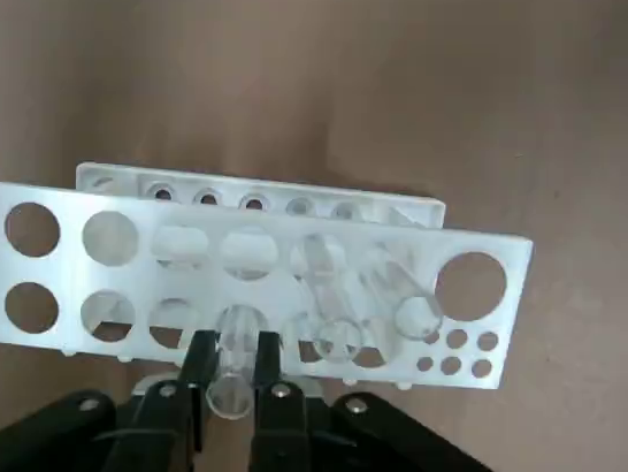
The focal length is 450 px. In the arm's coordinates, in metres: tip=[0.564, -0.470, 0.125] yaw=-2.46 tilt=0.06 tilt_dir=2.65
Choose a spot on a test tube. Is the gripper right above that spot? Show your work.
Test tube: at (232, 371)
Where the gripper would land: (238, 355)
Gap right in the image ≈ -0.002 m
Gap up in the image ≈ 0.008 m (as if seen from straight overhead; perspective puts the point's pixel below the landing spot)
Image right, in the arm's axes = (cos(yaw), sin(yaw)) = (cos(-2.46), sin(-2.46)) = (-0.777, -0.630)
Image up, in the arm's axes = (-sin(yaw), cos(yaw)) = (0.630, -0.777)
Move = gap right × image right + gap up × image up = -0.002 × (-0.777, -0.630) + 0.008 × (0.630, -0.777) = (0.007, -0.005) m
Target = tip + move = (0.564, -0.470) + (0.007, -0.005) = (0.571, -0.475) m
Distance to move = √(0.007² + (-0.005)²) = 0.009 m
Lined up (within 0.02 m)? 0.009 < 0.02, so yes
